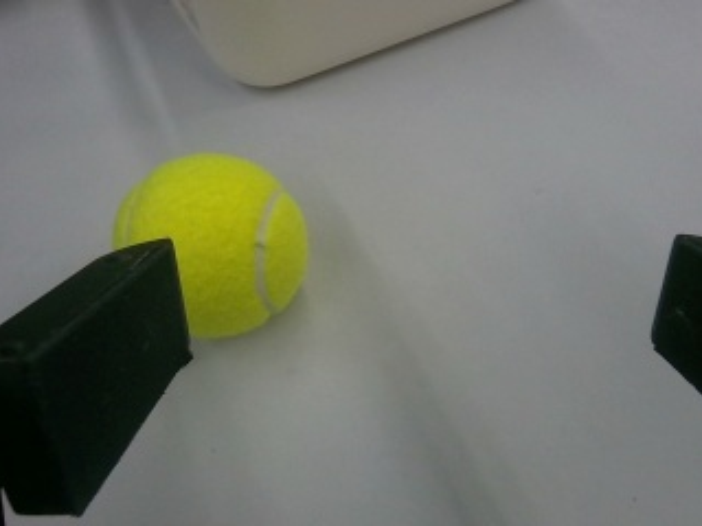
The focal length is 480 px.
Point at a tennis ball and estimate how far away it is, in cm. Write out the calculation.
Pixel: (209, 202)
Endpoints: (157, 169), (281, 308)
Span in pixels = √((281 - 157)² + (308 - 169)²) = 186 px
True span ≈ 6.1 cm
Distance from the camera = focal length · true span / span in pixels = 480 · 6.1 / 186 = 15.7 cm
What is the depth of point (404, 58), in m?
0.291
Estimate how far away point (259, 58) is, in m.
0.247
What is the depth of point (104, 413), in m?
0.066
